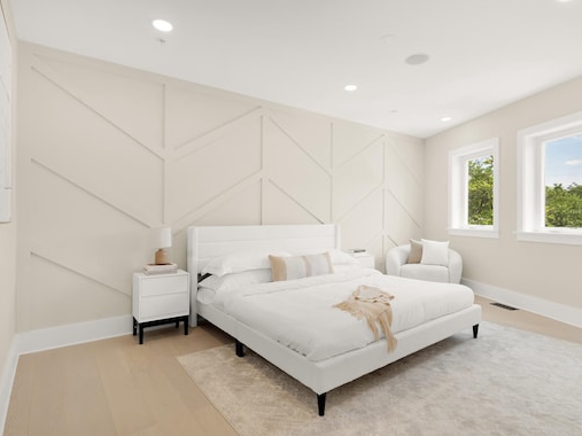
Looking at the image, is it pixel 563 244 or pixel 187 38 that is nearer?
pixel 187 38

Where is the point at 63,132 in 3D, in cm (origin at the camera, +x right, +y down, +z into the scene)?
(-214, -81, 334)

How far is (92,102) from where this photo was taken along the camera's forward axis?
346 cm

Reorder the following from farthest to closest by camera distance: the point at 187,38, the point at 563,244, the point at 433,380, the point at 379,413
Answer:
1. the point at 563,244
2. the point at 187,38
3. the point at 433,380
4. the point at 379,413

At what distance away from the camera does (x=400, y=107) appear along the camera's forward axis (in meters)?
4.61

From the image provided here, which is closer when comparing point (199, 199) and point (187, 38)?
point (187, 38)

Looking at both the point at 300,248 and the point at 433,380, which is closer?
the point at 433,380

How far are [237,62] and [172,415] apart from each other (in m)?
3.13

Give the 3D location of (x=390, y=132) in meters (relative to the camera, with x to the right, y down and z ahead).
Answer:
(1.77, -1.51, 5.77)

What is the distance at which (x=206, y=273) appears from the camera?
147 inches

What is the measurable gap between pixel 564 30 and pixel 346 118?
9.49 ft

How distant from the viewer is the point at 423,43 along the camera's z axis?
298 cm

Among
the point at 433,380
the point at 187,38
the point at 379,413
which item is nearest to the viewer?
the point at 379,413

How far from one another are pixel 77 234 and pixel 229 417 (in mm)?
2384

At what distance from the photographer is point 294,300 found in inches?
113

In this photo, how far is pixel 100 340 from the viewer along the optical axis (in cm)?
347

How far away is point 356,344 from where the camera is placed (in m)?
2.22

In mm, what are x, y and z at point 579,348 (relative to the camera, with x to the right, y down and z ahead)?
(2745, 1240, 2981)

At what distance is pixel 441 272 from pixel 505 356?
198 cm

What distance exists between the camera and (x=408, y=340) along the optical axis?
256cm

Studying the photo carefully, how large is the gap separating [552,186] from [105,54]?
5417 millimetres

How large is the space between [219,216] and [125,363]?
182 cm

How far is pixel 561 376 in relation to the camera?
96.7 inches
